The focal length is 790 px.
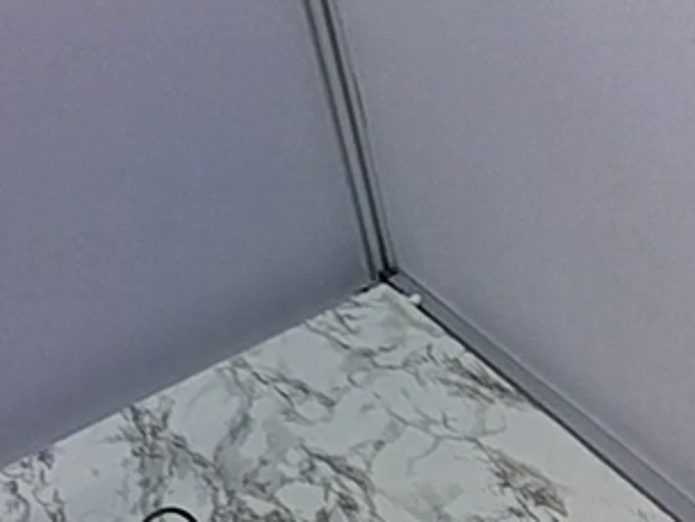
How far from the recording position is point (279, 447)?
78.5cm

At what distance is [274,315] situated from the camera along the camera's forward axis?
1036 millimetres

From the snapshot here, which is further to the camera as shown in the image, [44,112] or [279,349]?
[279,349]

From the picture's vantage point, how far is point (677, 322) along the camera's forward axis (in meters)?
0.562

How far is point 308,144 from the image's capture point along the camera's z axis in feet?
3.186

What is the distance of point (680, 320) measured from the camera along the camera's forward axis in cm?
55.8

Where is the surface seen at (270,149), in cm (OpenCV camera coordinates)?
(-9.3, -13.6, 94.7)

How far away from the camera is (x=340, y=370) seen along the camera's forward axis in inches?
34.47

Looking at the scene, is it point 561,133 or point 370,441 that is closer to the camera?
point 561,133

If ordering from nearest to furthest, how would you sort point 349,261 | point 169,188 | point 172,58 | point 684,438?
point 684,438 → point 172,58 → point 169,188 → point 349,261

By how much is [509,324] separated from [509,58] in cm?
31.0

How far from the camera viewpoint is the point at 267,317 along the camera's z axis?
40.65 inches

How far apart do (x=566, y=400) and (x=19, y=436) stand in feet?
2.166

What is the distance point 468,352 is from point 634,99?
406mm

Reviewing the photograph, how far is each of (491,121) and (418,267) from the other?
0.332m

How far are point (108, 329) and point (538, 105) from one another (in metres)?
0.581

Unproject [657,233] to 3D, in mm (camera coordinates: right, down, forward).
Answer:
(227, -23, 549)

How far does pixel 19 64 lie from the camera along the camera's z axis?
769 millimetres

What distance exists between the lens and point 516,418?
2.459 feet

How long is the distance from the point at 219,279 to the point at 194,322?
0.065m

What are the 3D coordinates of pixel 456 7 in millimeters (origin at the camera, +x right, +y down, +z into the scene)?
(96, -223, 667)

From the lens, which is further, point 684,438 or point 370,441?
point 370,441

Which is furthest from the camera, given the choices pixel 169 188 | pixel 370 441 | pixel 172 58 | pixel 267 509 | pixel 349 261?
pixel 349 261
